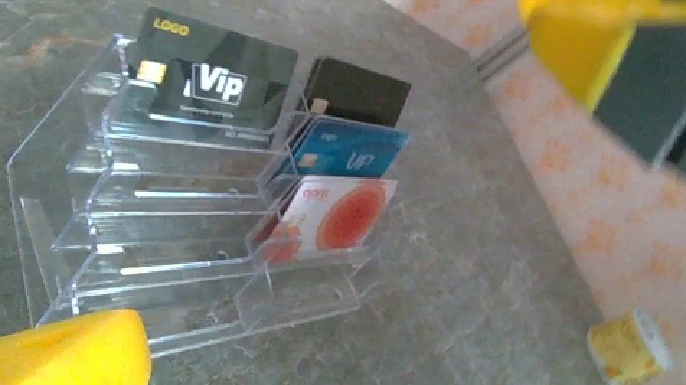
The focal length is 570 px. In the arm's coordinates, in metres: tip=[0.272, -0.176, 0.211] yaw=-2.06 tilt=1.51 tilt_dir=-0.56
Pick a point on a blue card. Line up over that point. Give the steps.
Blue card: at (336, 147)
Spot straight below the gripper: below the image
Error right in the image ≈ 0.038 m
Error up in the image ≈ 0.207 m
Image right, in the arm's axes = (cos(yaw), sin(yaw)) = (cos(-2.06), sin(-2.06)) = (-0.470, -0.883)
Image up, in the arm's axes = (-sin(yaw), cos(yaw)) = (0.883, -0.470)
Move = error right * image right + error up * image up = 0.038 * (-0.470, -0.883) + 0.207 * (0.883, -0.470) = (0.165, -0.131) m
Target = tip + move = (0.272, -0.176) + (0.165, -0.131) = (0.437, -0.307) m
Length of the move = sqrt(0.165^2 + (-0.131)^2) = 0.211 m
Lined up to begin with (within 0.02 m)? 0.211 >= 0.02, so no
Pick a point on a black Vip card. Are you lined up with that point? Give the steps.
Black Vip card: at (224, 78)
Spot straight below the gripper: below the image
Error right in the image ≈ -0.035 m
Error up in the image ≈ 0.173 m
Image right, in the arm's axes = (cos(yaw), sin(yaw)) = (cos(-2.06), sin(-2.06)) = (-0.470, -0.883)
Image up, in the arm's axes = (-sin(yaw), cos(yaw)) = (0.883, -0.470)
Move = error right * image right + error up * image up = -0.035 * (-0.470, -0.883) + 0.173 * (0.883, -0.470) = (0.169, -0.050) m
Target = tip + move = (0.272, -0.176) + (0.169, -0.050) = (0.441, -0.226) m
Length of the move = sqrt(0.169^2 + (-0.050)^2) = 0.176 m
Lined up (within 0.02 m)? 0.176 >= 0.02, so no
